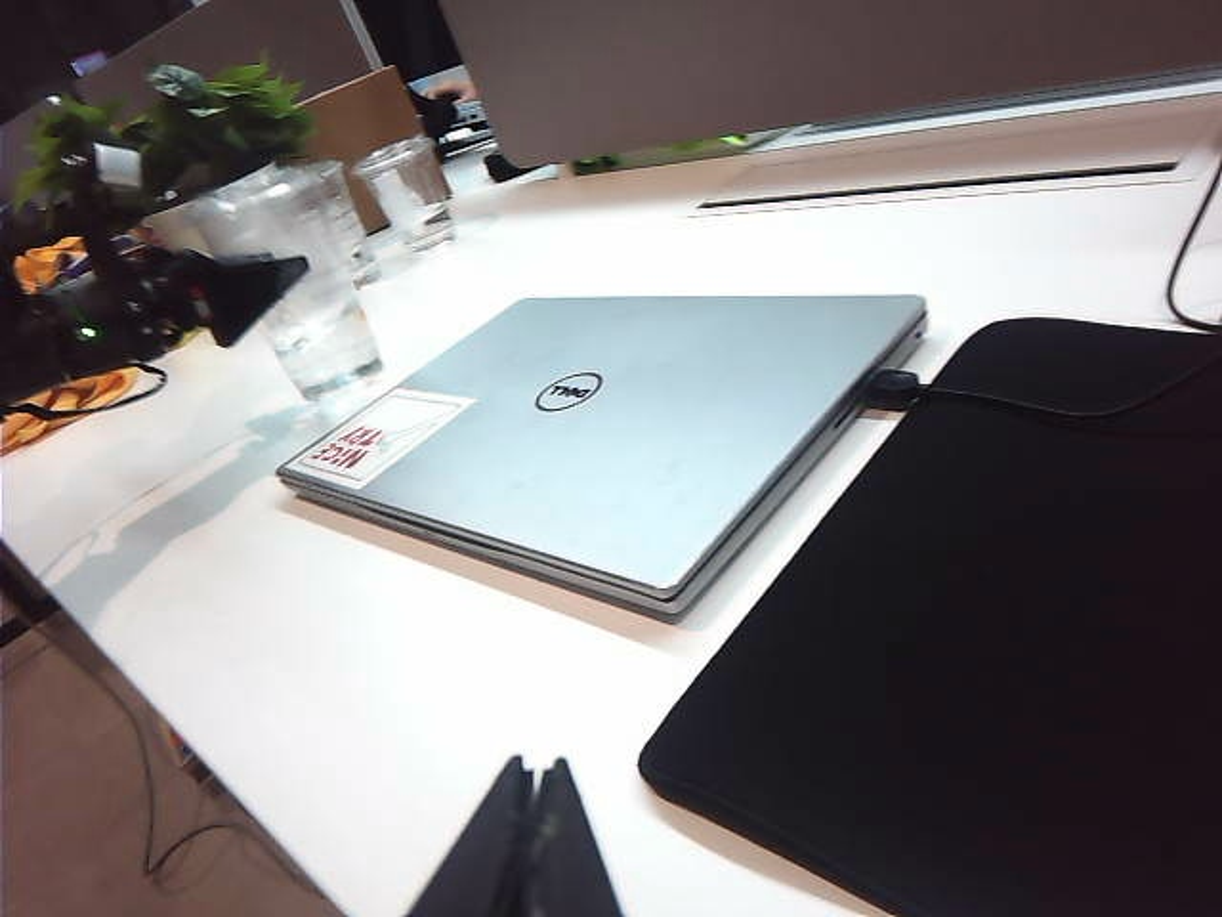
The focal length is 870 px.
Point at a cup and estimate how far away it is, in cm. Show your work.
Pixel: (401, 172)
Endpoints: (382, 206), (445, 182)
Apparent span = sqrt((445 - 382)**2 + (206 - 182)**2) = 67 px
Physical span ~ 7.4 cm
Distance from the camera = focal length * physical span / apparent span = 870 * 7.4 / 67 = 96.1 cm
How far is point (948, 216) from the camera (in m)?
0.564
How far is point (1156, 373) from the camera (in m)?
0.347
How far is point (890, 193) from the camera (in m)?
0.631
